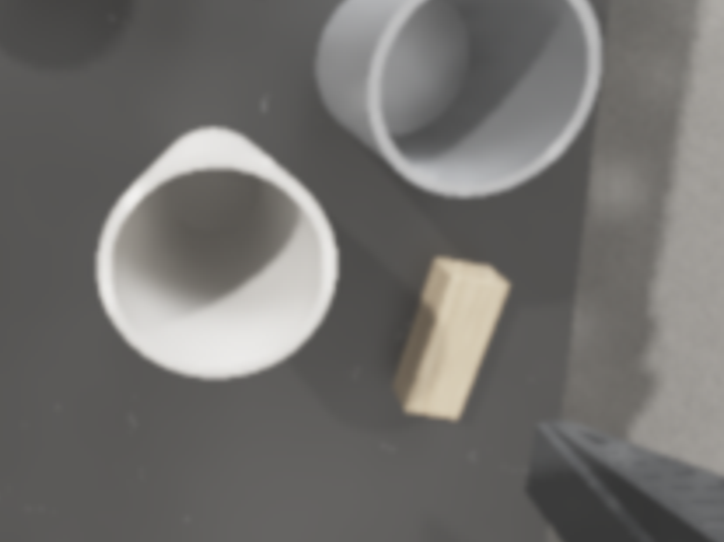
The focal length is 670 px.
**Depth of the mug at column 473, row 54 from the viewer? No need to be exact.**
~12in

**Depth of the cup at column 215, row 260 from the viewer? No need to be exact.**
~11in

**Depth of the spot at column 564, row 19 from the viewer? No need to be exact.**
~9in

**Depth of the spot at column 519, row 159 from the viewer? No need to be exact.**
~9in

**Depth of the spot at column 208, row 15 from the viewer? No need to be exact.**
~11in

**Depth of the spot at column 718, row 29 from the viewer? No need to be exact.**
~31in

